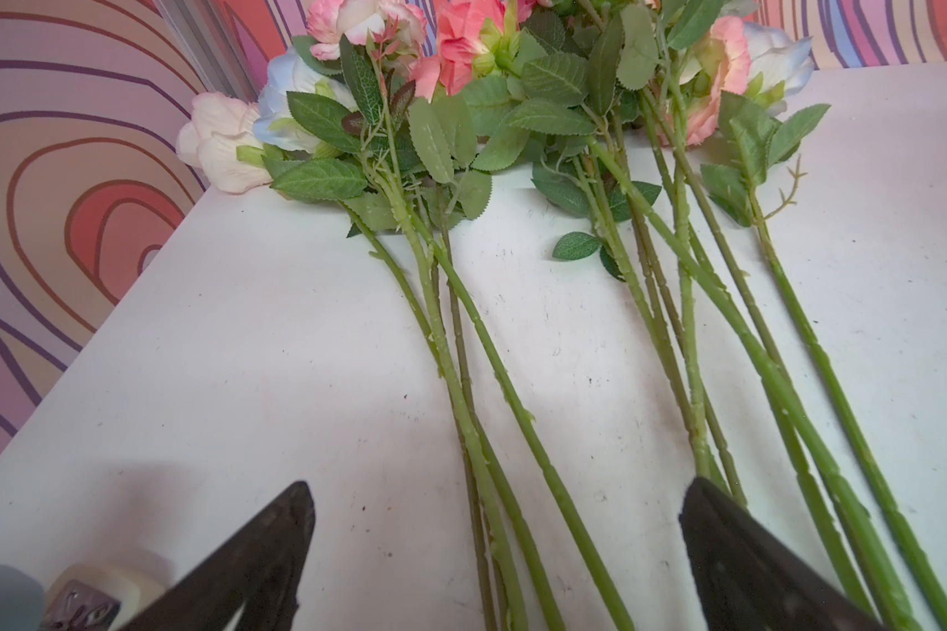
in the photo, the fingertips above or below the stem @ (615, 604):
above
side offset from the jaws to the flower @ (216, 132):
18.8 cm to the left
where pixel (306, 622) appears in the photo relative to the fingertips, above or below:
below
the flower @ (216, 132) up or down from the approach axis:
up
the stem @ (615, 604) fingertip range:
7.3 cm
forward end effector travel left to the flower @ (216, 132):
20.9 cm
